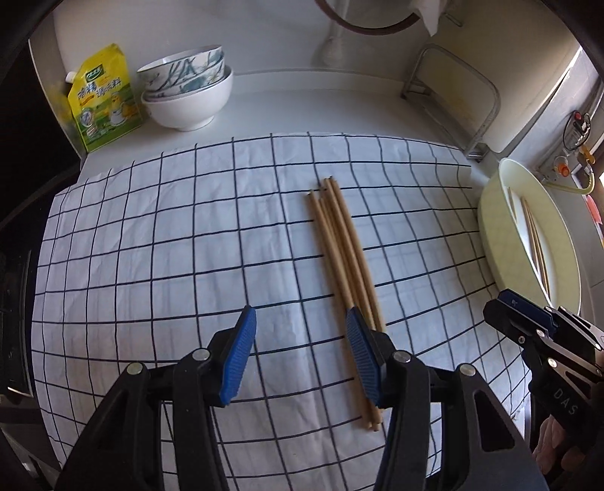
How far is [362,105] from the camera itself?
1.176ft

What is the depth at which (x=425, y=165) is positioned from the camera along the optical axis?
286 millimetres

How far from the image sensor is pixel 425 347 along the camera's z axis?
191 millimetres

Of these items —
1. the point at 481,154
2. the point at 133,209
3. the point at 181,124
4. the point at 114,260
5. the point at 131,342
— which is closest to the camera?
the point at 131,342

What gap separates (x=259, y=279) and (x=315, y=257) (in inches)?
2.21

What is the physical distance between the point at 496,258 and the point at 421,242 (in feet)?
0.368

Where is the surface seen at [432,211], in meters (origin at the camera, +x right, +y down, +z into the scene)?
(0.169, -0.054, 0.262)

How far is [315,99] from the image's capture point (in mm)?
348

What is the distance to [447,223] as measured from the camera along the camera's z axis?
257mm

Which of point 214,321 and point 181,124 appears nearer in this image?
point 214,321

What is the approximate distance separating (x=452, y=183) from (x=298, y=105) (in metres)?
0.280

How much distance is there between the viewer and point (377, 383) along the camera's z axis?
0.218 ft

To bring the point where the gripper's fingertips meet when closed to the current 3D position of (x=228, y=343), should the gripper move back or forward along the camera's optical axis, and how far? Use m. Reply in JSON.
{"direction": "back", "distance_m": 0.047}

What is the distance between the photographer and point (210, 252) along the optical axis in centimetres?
20.7

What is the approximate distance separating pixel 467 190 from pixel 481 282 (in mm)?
159

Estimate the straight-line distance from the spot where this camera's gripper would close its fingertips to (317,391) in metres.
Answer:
0.089

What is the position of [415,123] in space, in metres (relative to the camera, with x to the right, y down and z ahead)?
(0.223, -0.253, 0.361)

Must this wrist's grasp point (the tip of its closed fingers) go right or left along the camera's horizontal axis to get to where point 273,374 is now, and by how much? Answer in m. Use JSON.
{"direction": "left", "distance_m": 0.023}

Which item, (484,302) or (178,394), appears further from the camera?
(484,302)

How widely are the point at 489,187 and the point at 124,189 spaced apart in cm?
49.1

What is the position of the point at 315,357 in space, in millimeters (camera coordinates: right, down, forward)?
(12, 88, 180)

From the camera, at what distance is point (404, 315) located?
0.204 m

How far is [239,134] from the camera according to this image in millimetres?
287

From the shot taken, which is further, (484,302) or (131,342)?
(484,302)

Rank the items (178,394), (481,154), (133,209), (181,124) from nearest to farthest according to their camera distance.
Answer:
(178,394) < (133,209) < (181,124) < (481,154)

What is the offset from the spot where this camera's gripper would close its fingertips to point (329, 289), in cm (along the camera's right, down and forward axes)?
(2.6, -0.2, 7.6)

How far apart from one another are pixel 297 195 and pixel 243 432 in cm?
23.7
